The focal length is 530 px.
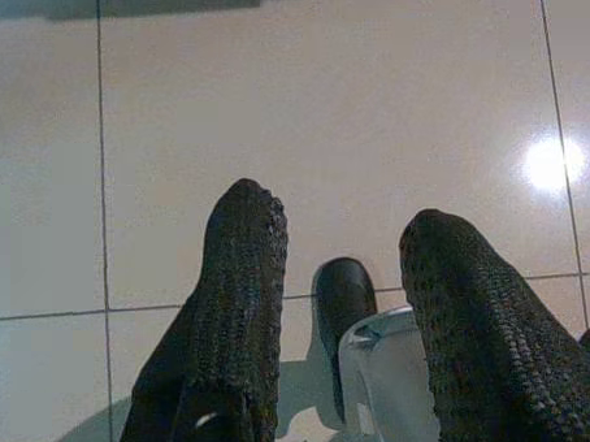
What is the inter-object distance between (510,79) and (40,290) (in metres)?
0.619

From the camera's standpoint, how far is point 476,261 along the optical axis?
0.079 meters

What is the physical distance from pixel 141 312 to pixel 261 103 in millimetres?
285

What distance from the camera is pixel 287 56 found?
0.643 m

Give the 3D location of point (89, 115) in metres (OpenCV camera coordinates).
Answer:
(-0.249, -0.128, 0.641)

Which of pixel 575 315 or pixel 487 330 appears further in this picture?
pixel 575 315

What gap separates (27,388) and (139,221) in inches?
9.07

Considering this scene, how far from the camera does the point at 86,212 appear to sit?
0.635 m

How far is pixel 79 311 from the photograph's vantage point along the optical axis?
634 mm

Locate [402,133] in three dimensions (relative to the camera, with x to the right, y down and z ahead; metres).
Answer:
(0.130, -0.106, 0.636)

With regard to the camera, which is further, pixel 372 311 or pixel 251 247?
pixel 372 311

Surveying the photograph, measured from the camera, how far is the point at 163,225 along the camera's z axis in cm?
63.2

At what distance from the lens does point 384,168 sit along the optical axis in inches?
24.91

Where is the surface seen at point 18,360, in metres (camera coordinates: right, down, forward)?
(-0.322, 0.163, 0.627)

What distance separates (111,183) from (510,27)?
526 mm

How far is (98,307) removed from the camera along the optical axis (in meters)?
0.627

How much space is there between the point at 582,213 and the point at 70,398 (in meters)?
0.642

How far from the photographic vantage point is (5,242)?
2.089ft

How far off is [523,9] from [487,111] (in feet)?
0.455

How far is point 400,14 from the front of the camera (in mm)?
646

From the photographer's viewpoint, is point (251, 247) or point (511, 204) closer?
point (251, 247)
